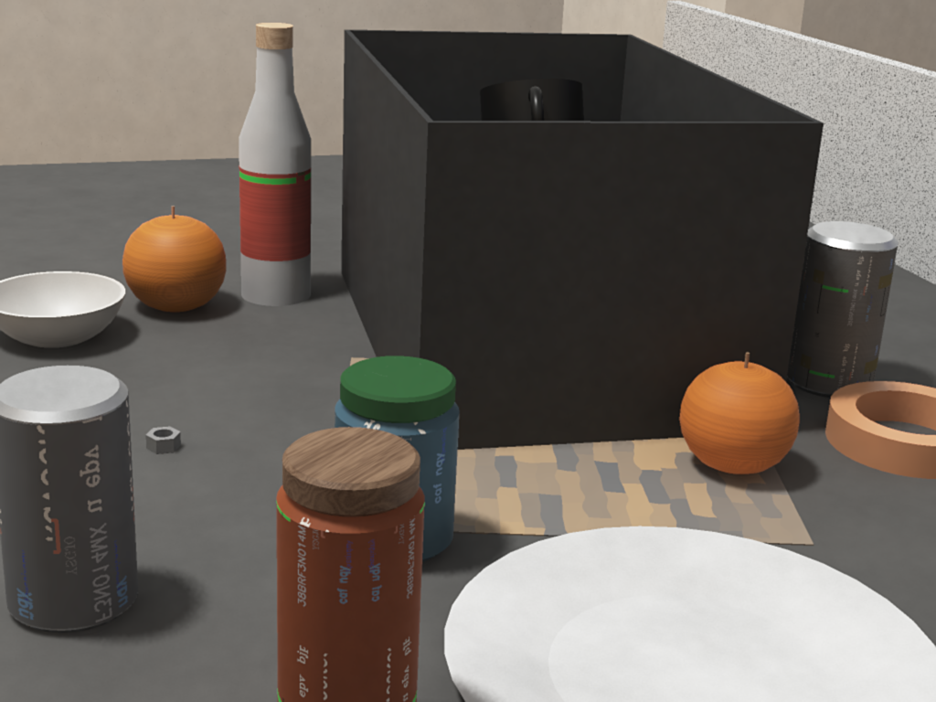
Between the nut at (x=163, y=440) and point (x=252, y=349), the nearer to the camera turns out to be the nut at (x=163, y=440).
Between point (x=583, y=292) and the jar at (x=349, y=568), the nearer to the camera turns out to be the jar at (x=349, y=568).
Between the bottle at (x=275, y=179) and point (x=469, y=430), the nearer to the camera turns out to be point (x=469, y=430).
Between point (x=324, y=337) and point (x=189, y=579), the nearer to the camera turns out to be point (x=189, y=579).
